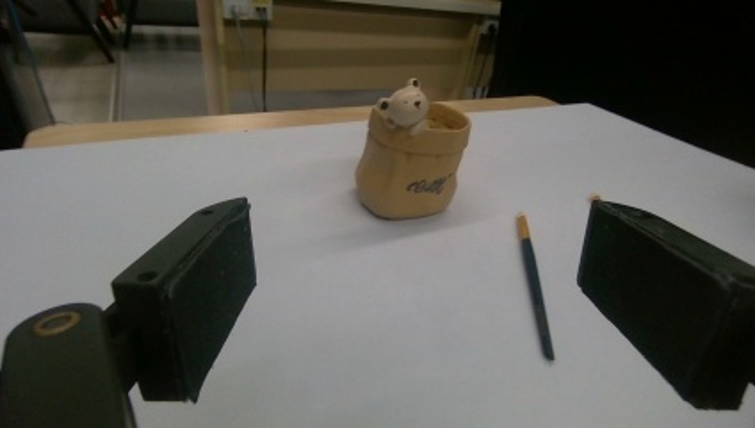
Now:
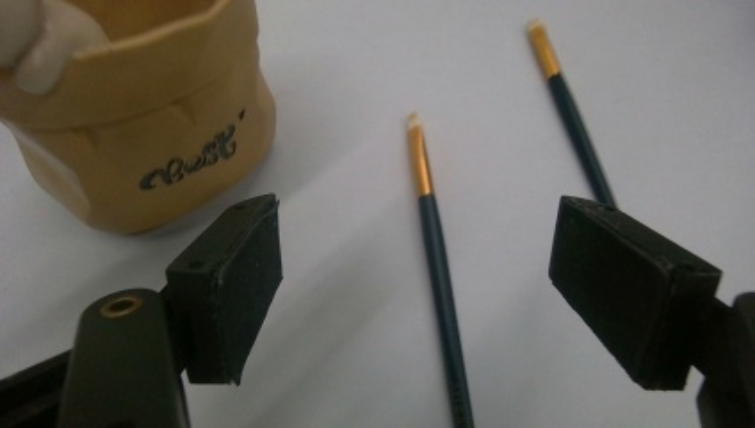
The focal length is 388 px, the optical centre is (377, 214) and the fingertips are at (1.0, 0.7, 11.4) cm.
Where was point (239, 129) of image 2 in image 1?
[446, 181]
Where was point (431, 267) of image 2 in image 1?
[526, 267]
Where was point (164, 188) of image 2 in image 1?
[413, 193]
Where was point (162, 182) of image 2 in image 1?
[414, 190]
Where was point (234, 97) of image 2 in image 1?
[451, 166]
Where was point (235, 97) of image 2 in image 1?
[451, 167]
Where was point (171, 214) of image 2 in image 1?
[404, 212]
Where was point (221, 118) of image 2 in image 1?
[444, 172]
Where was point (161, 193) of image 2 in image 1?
[410, 196]
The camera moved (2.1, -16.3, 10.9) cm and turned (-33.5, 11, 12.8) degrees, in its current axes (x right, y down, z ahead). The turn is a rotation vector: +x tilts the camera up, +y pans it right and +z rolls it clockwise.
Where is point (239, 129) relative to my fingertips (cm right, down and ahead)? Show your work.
In image 1: (446, 181)
Lens distortion: small
Corrected for the turn = (446, 181) rotated by (33.5, -11, -12.8) degrees = (336, -100)
Disparity in y = -100 - 129 = -229 px
Pixels from centre = -100 - 214 = -314 px
Depth = (focal length * move down - pixels from centre * move ahead) / disparity = (388 * (-16.3) - (-314) * 10.9) / (-229) = (-6324.4 - (-3422.6)) / (-229) = -2901.8 / (-229) = 12.7 cm
Right of the camera = (x - centre x) * depth / focal length = (239 - 377) * 12.7 / 388 = -4.5 cm
Down from the camera = (y - centre y) * depth / focal length = (129 - 214) * 12.7 / 388 = -2.8 cm
From the fingertips = (right, down, depth) - fingertips = (-4.5, -2.8, 12.7) - (1.0, 0.7, 11.4) = (-5.5, -3.5, 1.3) cm
Between the fingers? no
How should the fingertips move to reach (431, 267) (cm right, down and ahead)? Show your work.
In image 1: (526, 267)
Lens distortion: small
Corrected for the turn = (526, 267) rotated by (33.5, -11, -12.8) degrees = (438, 2)
Disparity in y = 2 - 267 = -265 px
Pixels from centre = 2 - 214 = -212 px
Depth = (focal length * move down - pixels from centre * move ahead) / disparity = (388 * (-16.3) - (-212) * 10.9) / (-265) = (-6324.4 - (-2310.8)) / (-265) = -4013.6 / (-265) = 15.1 cm
Right of the camera = (x - centre x) * depth / focal length = (431 - 377) * 15.1 / 388 = 2.1 cm
Down from the camera = (y - centre y) * depth / focal length = (267 - 214) * 15.1 / 388 = 2.1 cm
From the fingertips = (right, down, depth) - fingertips = (2.1, 2.1, 15.1) - (1.0, 0.7, 11.4) = (1.1, 1.4, 3.7) cm
Between the fingers? no
